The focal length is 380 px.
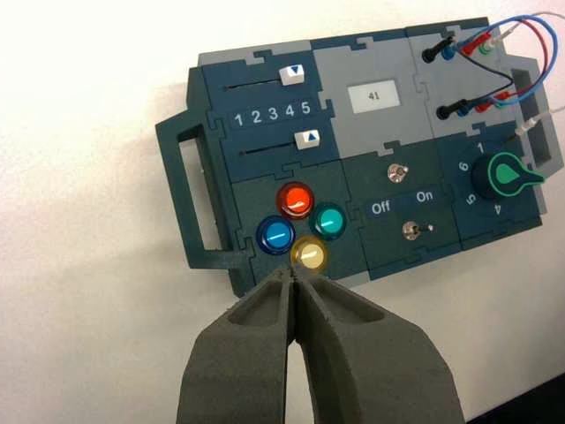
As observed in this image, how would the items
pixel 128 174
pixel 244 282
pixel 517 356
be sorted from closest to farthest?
pixel 244 282 → pixel 128 174 → pixel 517 356

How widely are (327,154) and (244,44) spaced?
0.17 metres

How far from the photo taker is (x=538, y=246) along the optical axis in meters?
0.50

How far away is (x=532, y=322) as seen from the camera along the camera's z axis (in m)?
0.49

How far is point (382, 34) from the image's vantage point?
358 mm

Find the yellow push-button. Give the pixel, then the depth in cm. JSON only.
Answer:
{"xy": [308, 254], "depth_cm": 31.3}

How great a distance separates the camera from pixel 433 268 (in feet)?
1.49

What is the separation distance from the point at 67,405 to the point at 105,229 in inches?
6.47

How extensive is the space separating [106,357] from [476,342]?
0.41 m

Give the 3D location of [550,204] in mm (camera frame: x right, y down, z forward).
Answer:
(348, -10, 509)

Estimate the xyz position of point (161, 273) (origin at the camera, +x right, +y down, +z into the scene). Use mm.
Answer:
(-118, 60, 370)

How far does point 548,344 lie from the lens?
1.614 feet

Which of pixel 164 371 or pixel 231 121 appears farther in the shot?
pixel 164 371

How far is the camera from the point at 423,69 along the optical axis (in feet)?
1.20

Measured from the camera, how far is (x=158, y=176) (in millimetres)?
376

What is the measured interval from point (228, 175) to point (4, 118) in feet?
0.73

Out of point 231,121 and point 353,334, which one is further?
point 231,121

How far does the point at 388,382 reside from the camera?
7.1 centimetres

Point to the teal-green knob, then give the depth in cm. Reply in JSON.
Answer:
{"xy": [508, 176], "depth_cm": 35.7}
